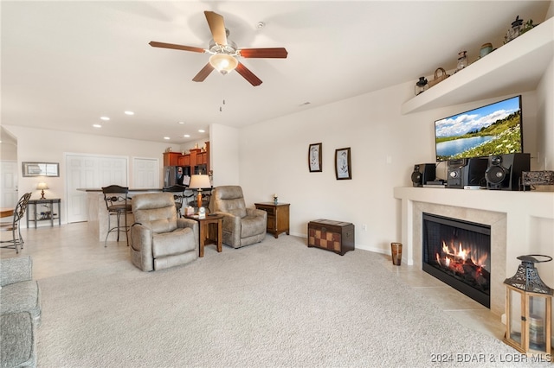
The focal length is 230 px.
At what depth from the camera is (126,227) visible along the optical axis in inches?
182

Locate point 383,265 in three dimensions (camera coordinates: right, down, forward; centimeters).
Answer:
(148, 115, 317)

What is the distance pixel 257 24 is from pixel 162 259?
2974 millimetres

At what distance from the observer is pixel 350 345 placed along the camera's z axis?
1657 mm

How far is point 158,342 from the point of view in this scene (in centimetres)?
170

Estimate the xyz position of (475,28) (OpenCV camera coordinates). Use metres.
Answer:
(1.91, -1.49, 2.18)

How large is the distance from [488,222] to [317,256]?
215 centimetres

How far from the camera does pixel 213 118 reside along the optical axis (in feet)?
17.2

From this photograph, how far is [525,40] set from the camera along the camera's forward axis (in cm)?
172

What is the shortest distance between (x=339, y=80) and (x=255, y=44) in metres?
1.46

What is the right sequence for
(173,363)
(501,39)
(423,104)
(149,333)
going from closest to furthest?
(173,363)
(149,333)
(501,39)
(423,104)

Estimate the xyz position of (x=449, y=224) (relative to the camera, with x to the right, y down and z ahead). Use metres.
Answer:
(1.98, 0.46, 2.59)

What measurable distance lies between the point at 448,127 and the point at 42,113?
23.9ft

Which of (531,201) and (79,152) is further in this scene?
(79,152)

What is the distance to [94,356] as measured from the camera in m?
1.57

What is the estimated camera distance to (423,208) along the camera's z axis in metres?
2.96

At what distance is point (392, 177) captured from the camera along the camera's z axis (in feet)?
11.7

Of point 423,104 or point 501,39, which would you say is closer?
point 501,39

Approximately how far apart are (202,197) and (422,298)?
15.8 ft

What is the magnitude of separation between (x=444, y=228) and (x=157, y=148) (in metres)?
8.68

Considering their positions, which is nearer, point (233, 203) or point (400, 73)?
point (400, 73)

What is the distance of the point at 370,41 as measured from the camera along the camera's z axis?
234cm

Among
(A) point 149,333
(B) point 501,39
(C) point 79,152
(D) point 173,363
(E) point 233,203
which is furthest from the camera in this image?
(C) point 79,152
